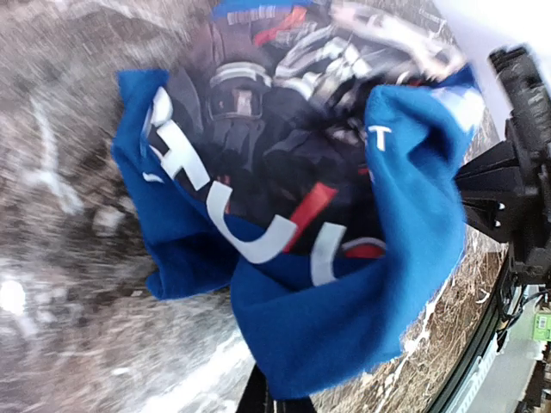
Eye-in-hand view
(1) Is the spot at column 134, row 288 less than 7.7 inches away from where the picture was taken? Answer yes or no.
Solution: Yes
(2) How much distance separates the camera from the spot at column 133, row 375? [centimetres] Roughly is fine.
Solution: The camera is 13 centimetres from the spot at column 133, row 375.
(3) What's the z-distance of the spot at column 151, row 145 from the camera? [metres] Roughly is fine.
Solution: 0.12 metres, roughly.
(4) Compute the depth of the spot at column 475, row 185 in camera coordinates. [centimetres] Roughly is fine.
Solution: Somewhere near 16 centimetres.
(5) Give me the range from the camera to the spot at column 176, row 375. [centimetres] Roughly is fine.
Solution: About 14 centimetres from the camera.
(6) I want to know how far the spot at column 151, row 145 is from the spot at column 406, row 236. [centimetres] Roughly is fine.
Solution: Straight line: 11 centimetres.
